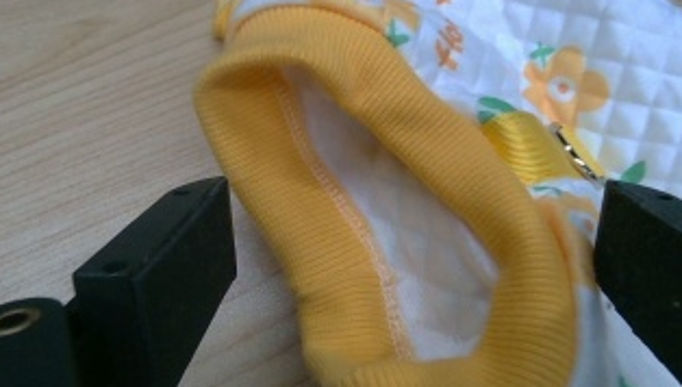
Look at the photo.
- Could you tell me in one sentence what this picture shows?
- A close-up from a gripper's camera shows a white quilted, flower-print fabric item with a yellow ribbed band around its opening, lying on a light wood-grain surface between two black gripper jaws.
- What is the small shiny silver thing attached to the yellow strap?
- A metal ring or loop
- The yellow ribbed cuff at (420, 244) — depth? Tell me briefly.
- 11.1 cm, roughly.
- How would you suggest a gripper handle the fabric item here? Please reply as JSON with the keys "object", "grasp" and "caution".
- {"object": "quilted floral fabric item", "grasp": "pinch a fold of the ribbed edge gently between the jaws and lift slowly", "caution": "avoid snagging the stitching or pulling on the small metal ring"}
